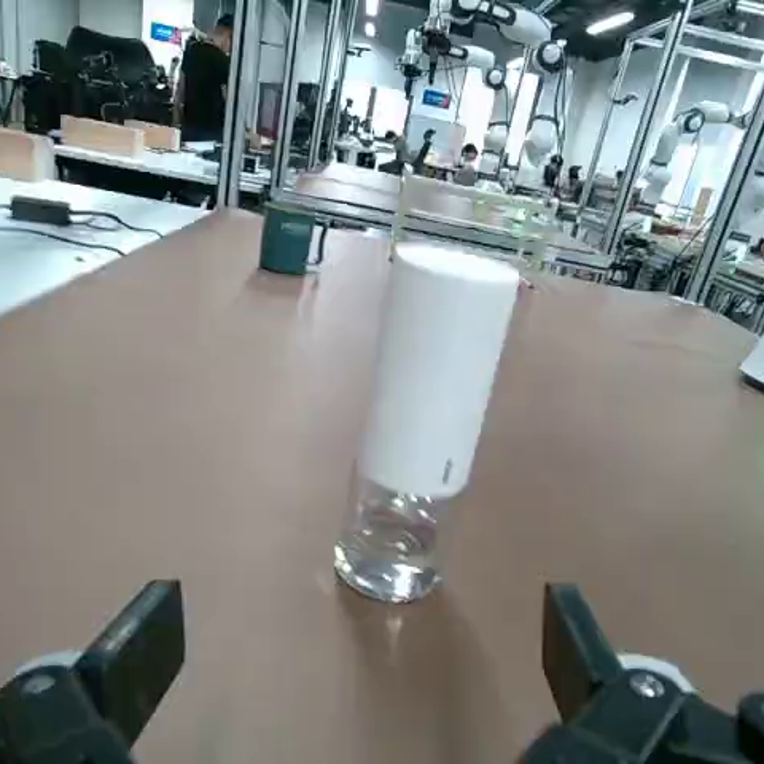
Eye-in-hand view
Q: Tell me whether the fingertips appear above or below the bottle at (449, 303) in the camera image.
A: below
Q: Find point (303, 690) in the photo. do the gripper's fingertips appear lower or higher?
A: higher
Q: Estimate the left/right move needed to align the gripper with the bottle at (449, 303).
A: 3 cm right
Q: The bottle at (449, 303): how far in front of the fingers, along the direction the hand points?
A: 12 cm
